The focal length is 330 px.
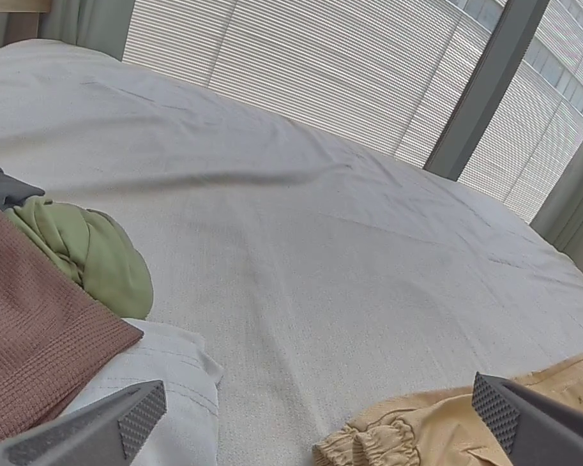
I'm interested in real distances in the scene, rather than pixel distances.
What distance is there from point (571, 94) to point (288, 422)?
6.196 feet

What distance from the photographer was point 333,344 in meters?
0.276

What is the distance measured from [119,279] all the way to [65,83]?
0.566 metres

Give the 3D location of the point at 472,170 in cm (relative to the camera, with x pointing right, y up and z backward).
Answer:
(84.0, 28.7, -139.0)

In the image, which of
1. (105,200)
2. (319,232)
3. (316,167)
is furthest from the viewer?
(316,167)

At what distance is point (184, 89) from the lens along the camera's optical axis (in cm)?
83.0

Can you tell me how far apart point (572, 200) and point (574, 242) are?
1.020ft

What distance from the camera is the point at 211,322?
250 mm

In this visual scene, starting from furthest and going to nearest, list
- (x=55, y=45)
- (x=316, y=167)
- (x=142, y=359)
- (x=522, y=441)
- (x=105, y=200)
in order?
(x=55, y=45) → (x=316, y=167) → (x=105, y=200) → (x=142, y=359) → (x=522, y=441)

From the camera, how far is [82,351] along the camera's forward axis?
0.485 feet

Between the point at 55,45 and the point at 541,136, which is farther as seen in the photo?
the point at 541,136

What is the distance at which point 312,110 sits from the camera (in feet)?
3.869

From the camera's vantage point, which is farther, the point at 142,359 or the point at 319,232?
the point at 319,232

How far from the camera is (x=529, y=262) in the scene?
0.720 metres

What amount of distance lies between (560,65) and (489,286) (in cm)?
141.9

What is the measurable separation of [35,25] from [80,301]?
1.076 meters

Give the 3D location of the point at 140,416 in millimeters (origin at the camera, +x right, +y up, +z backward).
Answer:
(-40, -49, -77)

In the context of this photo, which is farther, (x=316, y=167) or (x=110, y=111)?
(x=316, y=167)

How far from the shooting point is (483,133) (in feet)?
4.099

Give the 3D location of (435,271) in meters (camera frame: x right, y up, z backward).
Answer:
(0.213, -0.059, -0.465)

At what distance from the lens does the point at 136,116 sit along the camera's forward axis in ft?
1.688

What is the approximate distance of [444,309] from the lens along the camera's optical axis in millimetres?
386

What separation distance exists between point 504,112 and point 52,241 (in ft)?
5.320
